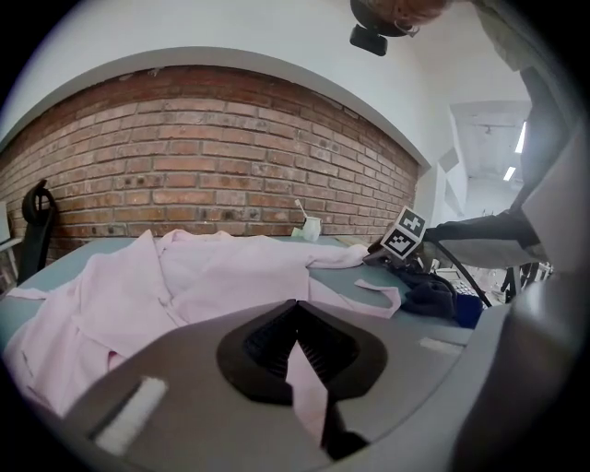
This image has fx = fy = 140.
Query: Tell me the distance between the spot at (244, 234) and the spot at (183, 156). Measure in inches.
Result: About 14.5 in.
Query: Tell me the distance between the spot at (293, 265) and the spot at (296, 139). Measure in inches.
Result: About 20.4 in.
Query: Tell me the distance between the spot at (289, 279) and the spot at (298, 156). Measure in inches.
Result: About 20.1 in.
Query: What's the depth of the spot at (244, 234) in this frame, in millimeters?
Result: About 534 mm.
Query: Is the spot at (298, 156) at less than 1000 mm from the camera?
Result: Yes.
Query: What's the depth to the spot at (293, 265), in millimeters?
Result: About 287 mm.
